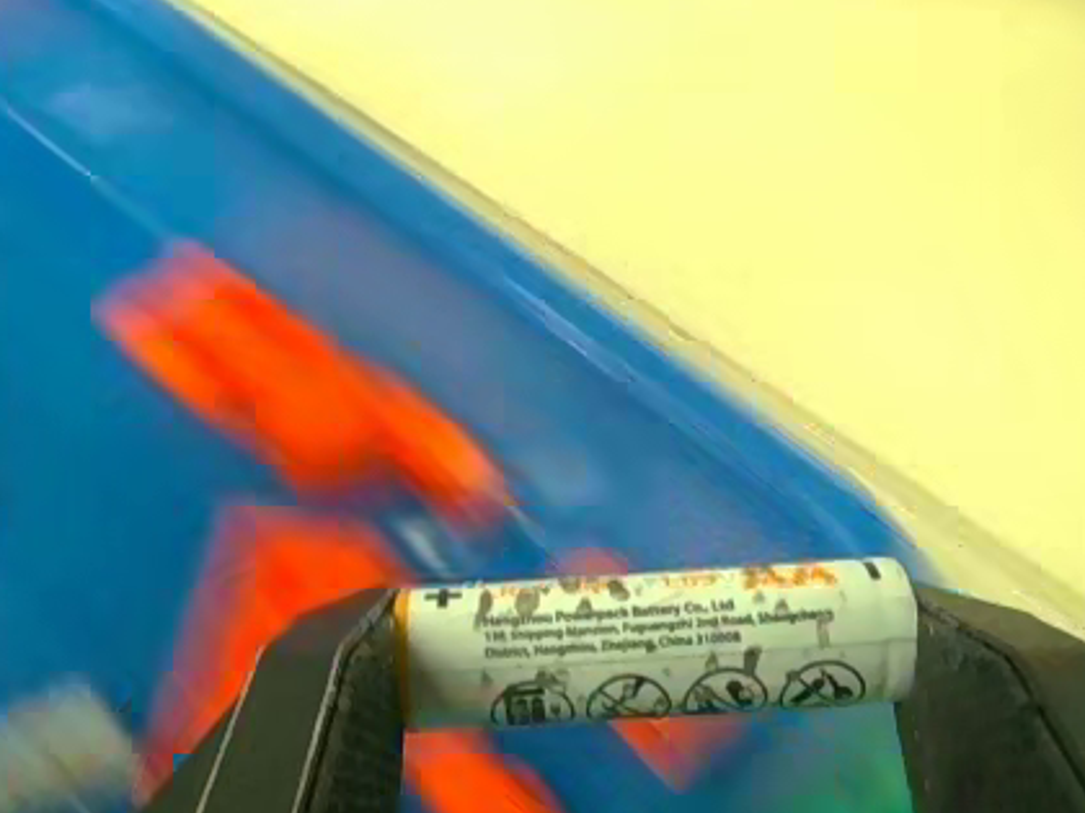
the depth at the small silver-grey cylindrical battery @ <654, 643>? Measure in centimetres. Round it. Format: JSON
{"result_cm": 9}
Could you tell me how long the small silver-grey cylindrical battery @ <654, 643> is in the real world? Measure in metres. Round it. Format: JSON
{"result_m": 0.05}
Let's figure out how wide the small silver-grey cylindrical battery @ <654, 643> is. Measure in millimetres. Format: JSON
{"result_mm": 13}
